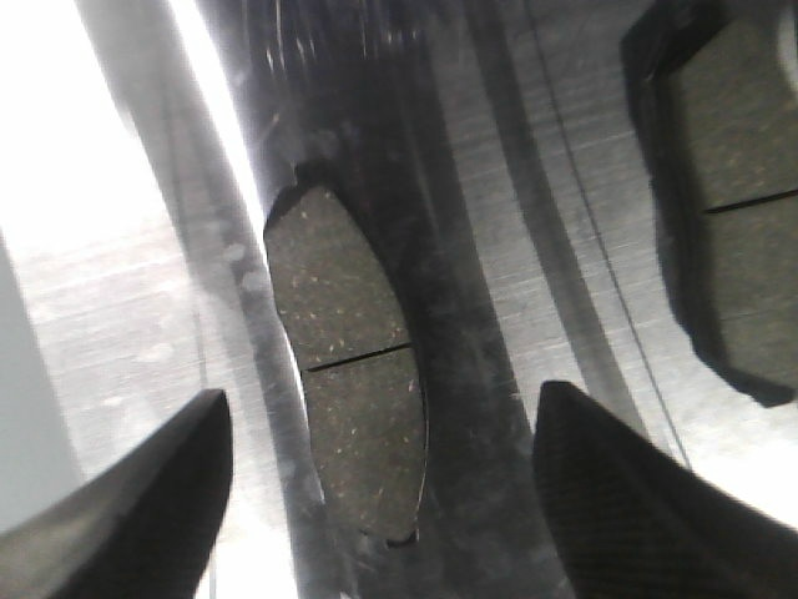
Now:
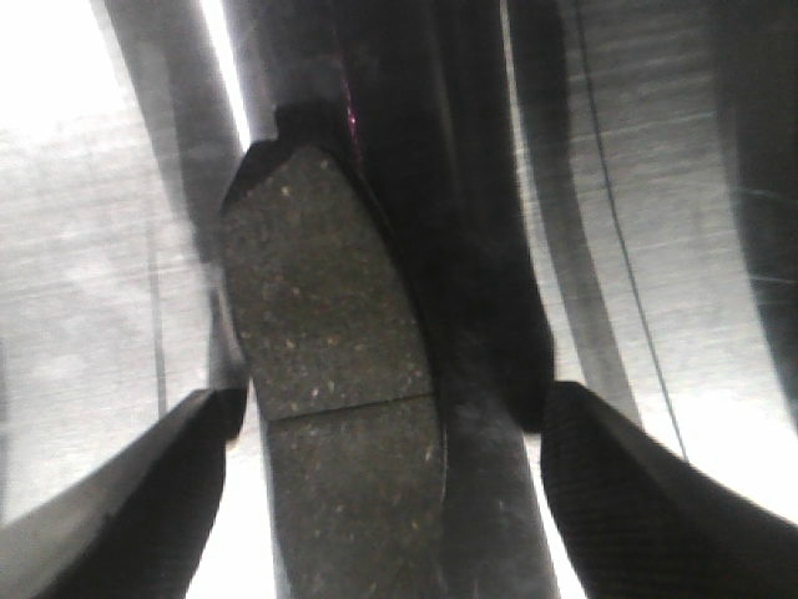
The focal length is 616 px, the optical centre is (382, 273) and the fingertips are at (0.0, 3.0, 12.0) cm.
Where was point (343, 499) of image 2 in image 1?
[355, 423]
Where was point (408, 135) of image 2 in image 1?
[381, 176]
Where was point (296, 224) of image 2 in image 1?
[312, 234]
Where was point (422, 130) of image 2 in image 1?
[390, 172]
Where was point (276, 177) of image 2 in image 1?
[297, 206]
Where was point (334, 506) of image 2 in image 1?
[349, 429]
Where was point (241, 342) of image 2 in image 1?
[280, 317]
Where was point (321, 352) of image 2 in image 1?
[333, 319]
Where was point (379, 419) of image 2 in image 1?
[375, 364]
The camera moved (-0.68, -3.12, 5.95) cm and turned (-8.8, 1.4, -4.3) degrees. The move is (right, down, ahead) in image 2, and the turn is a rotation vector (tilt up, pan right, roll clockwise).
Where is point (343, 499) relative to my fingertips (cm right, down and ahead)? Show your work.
Match in image 1: (355, 423)
Lens distortion: small
Without the rotation = (355, 423) rotated by (8.8, -1.4, 4.3) degrees = (333, 323)
Parallax in y = 323 - 499 = -176 px
Pixels from centre = 323 - 273 = 50 px
Depth = (focal length * move down - pixels from centre * move ahead) / parallax = (616 * (-3.12) - 50 * 5.95) / (-176) = (-1921.92 - 297.5) / (-176) = -2219.42 / (-176) = 12.6 cm
Right of the camera = (x - centre x) * depth / focal length = (343 - 382) * 12.6 / 616 = -0.8 cm
Down from the camera = (y - centre y) * depth / focal length = (499 - 273) * 12.6 / 616 = 4.6 cm
From the fingertips = (right, down, depth) - fingertips = (-0.8, 4.6, 12.6) - (0.0, 3.0, 12.0) = (-0.8, 1.6, 0.6) cm
Would closing now pinch that exact spot? maybe
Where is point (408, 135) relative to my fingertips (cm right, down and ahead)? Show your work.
Match in image 1: (381, 176)
Lens distortion: small
Without the rotation = (381, 176) rotated by (8.8, -1.4, 4.3) degrees = (377, 76)
Parallax in y = 76 - 135 = -59 px
Pixels from centre = 76 - 273 = -197 px
Depth = (focal length * move down - pixels from centre * move ahead) / parallax = (616 * (-3.12) - (-197) * 5.95) / (-59) = (-1921.92 - (-1172.15)) / (-59) = -749.77 / (-59) = 12.7 cm
Right of the camera = (x - centre x) * depth / focal length = (408 - 382) * 12.7 / 616 = 0.5 cm
Down from the camera = (y - centre y) * depth / focal length = (135 - 273) * 12.7 / 616 = -2.8 cm
From the fingertips = (right, down, depth) - fingertips = (0.5, -2.8, 12.7) - (0.0, 3.0, 12.0) = (0.5, -5.8, 0.7) cm
Would closing now pinch that exact spot? no
